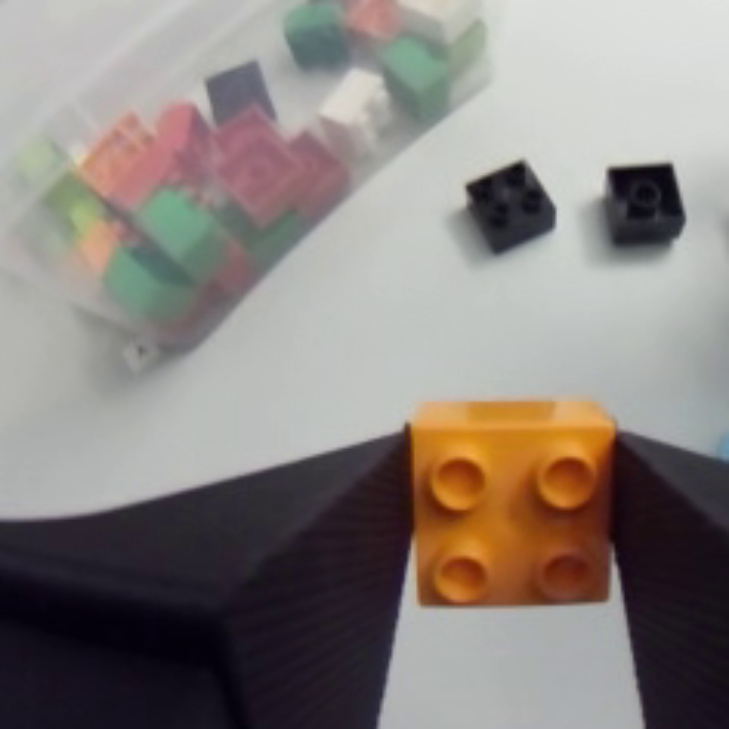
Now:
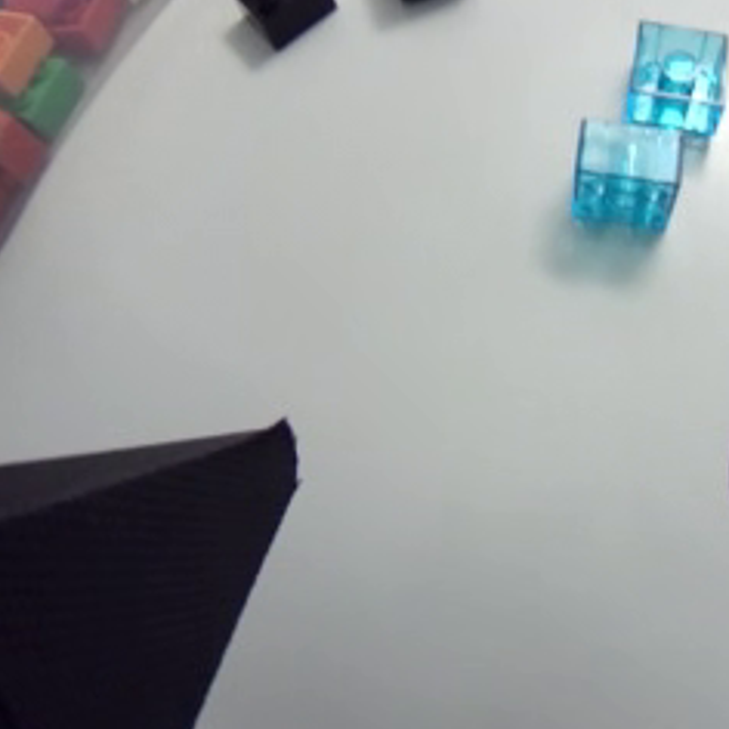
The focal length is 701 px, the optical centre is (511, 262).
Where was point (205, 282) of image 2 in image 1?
hidden
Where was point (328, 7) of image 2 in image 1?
[548, 227]
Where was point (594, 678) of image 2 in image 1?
out of view
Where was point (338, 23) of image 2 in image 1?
[553, 242]
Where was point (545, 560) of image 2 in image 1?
[621, 723]
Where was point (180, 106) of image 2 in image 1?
[395, 275]
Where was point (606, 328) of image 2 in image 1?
hidden
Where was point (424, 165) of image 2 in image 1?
[604, 405]
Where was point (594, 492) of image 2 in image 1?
hidden
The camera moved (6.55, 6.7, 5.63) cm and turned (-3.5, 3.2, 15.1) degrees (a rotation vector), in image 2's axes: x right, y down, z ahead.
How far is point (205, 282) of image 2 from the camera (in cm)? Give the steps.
Same point in image 1: hidden, so can't triangulate
Depth ≈ 23.1 cm
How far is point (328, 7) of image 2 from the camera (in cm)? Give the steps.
Same point in image 1: (548, 227)
Lens distortion: too large to triangulate
Depth ≈ 26.7 cm
